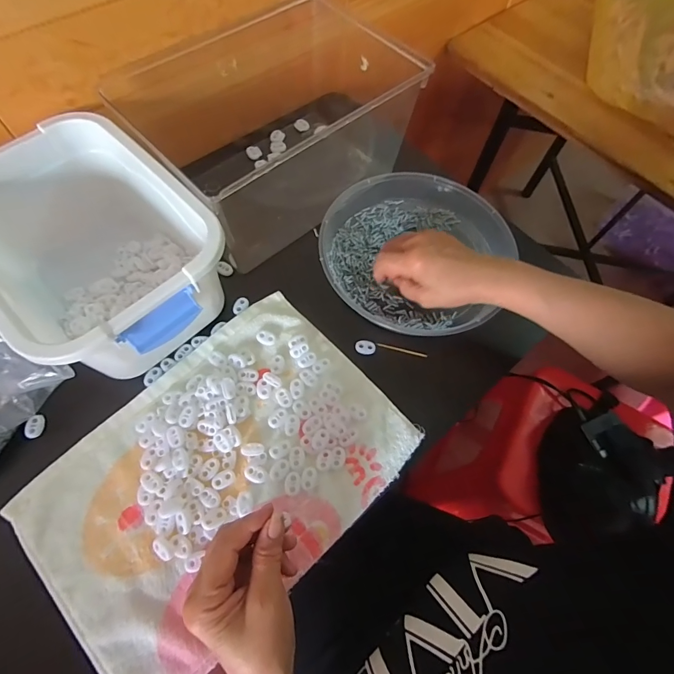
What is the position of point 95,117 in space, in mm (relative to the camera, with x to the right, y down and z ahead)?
(-245, -222, 393)

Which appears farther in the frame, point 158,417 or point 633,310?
point 158,417

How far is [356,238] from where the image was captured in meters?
0.494

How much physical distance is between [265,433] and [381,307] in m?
0.197

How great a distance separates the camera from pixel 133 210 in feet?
1.535

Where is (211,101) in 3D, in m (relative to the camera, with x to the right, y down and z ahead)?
(-0.178, -0.332, 0.546)

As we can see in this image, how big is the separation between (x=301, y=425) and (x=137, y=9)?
45.0 cm

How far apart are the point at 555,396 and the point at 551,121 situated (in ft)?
1.617

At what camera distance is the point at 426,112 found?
45.04 inches

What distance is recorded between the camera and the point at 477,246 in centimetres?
50.4

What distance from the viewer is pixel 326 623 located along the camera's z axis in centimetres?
43.2

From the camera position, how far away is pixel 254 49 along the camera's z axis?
535 mm

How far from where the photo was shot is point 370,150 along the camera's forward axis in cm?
54.9

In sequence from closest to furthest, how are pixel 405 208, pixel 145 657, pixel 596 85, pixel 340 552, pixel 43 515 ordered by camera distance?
pixel 145 657 < pixel 43 515 < pixel 340 552 < pixel 405 208 < pixel 596 85

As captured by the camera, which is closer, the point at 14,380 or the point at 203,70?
the point at 14,380

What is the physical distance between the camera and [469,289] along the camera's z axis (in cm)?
38.2

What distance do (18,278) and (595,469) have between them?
2.846 feet

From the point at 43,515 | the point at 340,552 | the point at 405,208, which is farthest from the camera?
the point at 405,208

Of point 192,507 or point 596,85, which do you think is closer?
point 192,507

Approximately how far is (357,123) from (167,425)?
465 mm

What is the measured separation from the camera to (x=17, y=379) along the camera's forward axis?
13.05 inches

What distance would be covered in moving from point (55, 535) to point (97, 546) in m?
0.041

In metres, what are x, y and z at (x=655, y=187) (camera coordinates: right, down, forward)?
(0.510, -0.238, 0.609)
